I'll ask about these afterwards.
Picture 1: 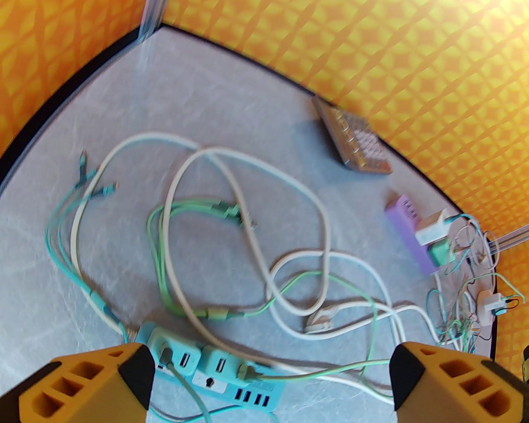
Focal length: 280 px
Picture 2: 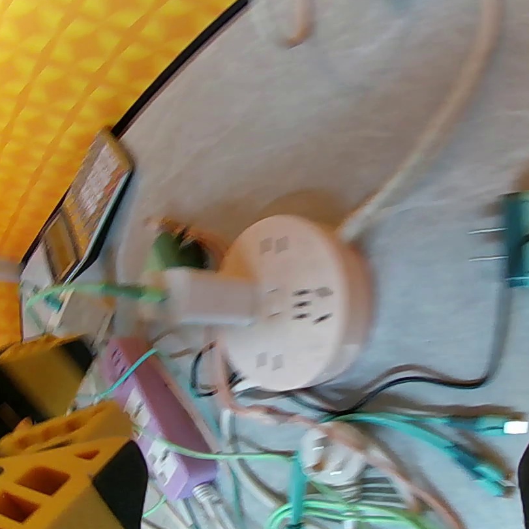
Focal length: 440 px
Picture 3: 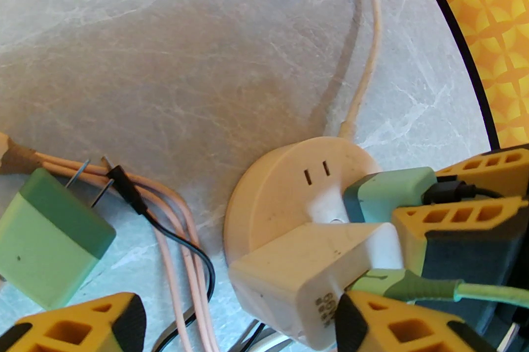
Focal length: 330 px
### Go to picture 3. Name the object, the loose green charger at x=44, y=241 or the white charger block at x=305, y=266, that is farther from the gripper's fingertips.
loose green charger

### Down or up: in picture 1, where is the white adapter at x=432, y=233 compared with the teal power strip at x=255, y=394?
up

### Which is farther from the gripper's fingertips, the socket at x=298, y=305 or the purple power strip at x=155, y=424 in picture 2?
purple power strip

